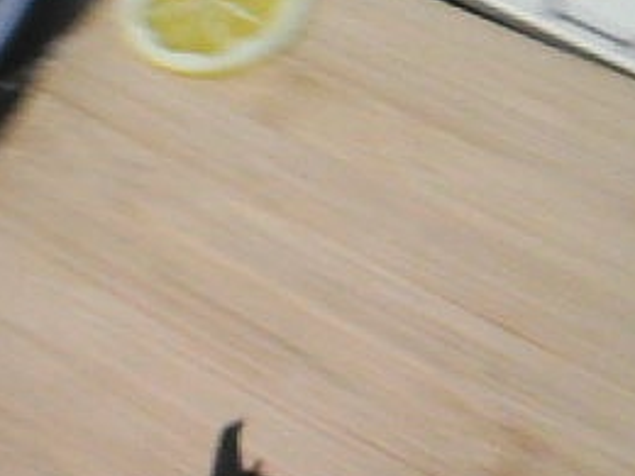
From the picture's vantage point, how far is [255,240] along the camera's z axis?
13.53 inches

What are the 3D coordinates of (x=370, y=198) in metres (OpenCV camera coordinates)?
(0.015, -0.011, 0.347)

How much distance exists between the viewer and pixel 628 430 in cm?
31.5

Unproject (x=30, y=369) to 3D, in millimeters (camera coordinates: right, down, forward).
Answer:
(-80, 37, 330)

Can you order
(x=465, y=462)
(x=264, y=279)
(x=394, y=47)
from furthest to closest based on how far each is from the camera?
(x=394, y=47)
(x=264, y=279)
(x=465, y=462)

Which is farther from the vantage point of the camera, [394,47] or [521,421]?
[394,47]

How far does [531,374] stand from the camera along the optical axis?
1.059ft

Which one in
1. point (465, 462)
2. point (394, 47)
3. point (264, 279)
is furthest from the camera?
point (394, 47)

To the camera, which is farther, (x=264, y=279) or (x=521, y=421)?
(x=264, y=279)

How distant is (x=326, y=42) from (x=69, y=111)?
8.2 cm

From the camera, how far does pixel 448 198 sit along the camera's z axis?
0.346m

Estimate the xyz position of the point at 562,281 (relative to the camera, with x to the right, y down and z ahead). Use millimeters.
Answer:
(65, 12, 334)

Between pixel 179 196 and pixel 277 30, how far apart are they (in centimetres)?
6.1

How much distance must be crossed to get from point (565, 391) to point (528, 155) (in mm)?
70

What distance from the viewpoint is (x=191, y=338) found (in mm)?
332

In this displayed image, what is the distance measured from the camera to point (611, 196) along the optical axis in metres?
0.344

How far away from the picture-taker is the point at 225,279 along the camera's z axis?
0.339m

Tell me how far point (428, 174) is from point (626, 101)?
60 millimetres

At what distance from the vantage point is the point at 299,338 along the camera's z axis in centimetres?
33.0

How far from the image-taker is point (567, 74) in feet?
1.183

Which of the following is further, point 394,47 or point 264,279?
point 394,47

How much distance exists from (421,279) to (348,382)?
1.41 inches

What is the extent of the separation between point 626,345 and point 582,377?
1.5 centimetres
